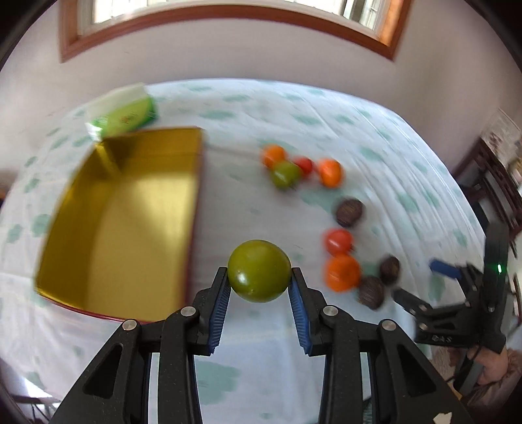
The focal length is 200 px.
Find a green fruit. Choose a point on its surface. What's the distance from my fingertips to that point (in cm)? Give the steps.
Where the fingertips would meet: pixel (259, 274), depth ≈ 13.1 cm
Green fruit: pixel (260, 268), depth ≈ 10.2 cm
Ahead = object depth − fingertip depth = 10.2 − 13.1 = -2.9 cm
Right of the fingertips ≈ 0.1 cm
Down from the fingertips ≈ -1.1 cm
Total distance = √(ahead² + right² + down²) = √((-2.9)² + 0.1² + (-1.1)²) = 3.1 cm
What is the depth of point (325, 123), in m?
0.39
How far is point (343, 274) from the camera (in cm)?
17.2
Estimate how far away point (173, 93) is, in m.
0.41
